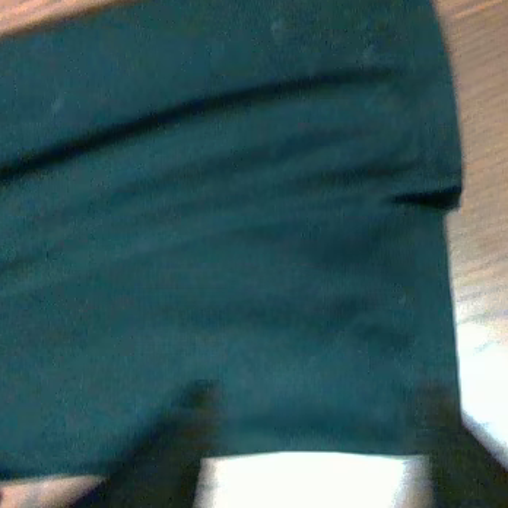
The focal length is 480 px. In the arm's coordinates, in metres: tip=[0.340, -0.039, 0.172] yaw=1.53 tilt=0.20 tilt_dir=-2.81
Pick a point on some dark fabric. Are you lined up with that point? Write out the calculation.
Dark fabric: pixel (156, 180)
Where the gripper would land: (342, 227)
Error right in the picture ~ -0.108 m
Error up in the picture ~ 0.027 m
Picture right, in the arm's axes = (cos(yaw), sin(yaw)) = (cos(1.53), sin(1.53)) = (0.041, 0.999)
Picture up, in the arm's axes = (-sin(yaw), cos(yaw)) = (-0.999, 0.041)
Move = error right * picture right + error up * picture up = -0.108 * (0.041, 0.999) + 0.027 * (-0.999, 0.041) = (-0.031, -0.107) m
Target = tip + move = (0.340, -0.039) + (-0.031, -0.107) = (0.309, -0.146) m
Distance to move = sqrt((-0.031)**2 + (-0.107)**2) = 0.111 m
Lined up (within 0.02 m)? 0.111 >= 0.02, so no
